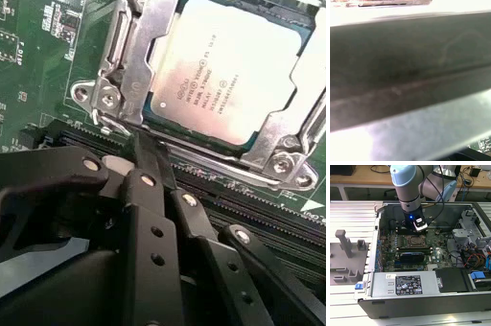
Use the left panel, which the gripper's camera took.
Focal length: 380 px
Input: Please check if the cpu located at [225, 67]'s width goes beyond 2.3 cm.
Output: yep
